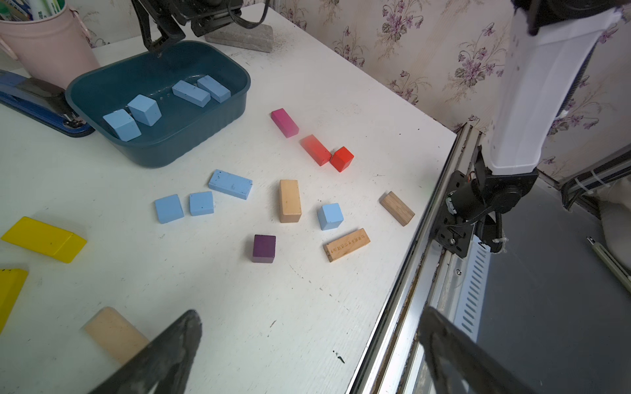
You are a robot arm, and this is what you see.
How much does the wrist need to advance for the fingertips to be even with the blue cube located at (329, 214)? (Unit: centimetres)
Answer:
23.7
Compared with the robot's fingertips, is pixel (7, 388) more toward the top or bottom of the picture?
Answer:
bottom
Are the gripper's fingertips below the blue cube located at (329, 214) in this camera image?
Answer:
yes
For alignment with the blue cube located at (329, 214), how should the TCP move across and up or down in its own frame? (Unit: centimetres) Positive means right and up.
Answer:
2.8, -9.7
